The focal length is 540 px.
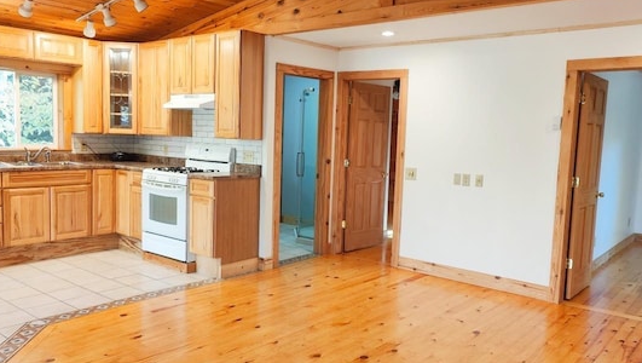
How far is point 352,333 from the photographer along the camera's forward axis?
3846 mm

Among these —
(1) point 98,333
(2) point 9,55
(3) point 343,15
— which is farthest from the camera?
(2) point 9,55

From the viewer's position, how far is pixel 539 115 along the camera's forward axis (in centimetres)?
478

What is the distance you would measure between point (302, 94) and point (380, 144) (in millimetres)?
1550

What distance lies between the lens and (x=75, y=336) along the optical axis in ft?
11.7

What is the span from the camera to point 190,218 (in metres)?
5.22

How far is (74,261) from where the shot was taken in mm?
5584

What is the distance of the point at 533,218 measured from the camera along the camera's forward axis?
4.85m

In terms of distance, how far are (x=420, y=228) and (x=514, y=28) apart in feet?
6.96

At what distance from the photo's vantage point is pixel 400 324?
405 cm

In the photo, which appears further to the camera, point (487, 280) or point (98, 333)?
point (487, 280)

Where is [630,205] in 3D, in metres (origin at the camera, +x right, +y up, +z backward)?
(4.24, -0.32, -7.45)

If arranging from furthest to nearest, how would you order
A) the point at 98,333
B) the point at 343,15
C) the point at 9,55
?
the point at 9,55
the point at 343,15
the point at 98,333

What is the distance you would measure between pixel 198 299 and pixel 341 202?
2.30 meters

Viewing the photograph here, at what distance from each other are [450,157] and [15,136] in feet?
15.6

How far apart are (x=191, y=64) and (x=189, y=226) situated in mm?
1683

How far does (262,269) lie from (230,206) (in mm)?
781

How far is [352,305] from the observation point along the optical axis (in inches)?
176

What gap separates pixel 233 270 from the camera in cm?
525

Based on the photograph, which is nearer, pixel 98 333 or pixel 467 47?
pixel 98 333

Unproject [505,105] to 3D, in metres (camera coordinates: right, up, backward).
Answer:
(1.69, 0.69, -4.97)

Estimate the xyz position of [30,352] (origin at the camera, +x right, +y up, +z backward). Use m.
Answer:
(-1.79, -1.05, -3.29)
